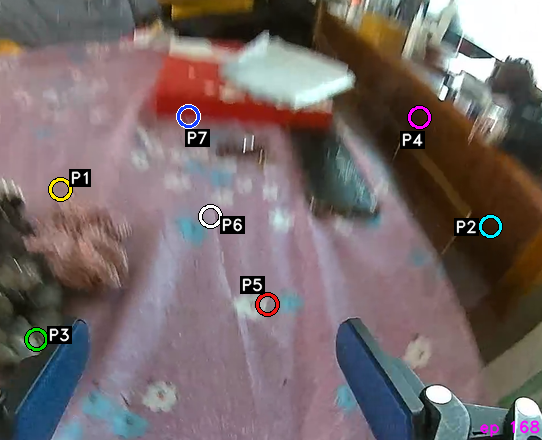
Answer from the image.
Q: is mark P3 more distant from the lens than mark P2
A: No
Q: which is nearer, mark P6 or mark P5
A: mark P5
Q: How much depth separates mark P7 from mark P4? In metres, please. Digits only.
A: 0.121
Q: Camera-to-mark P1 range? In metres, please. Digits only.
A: 0.298
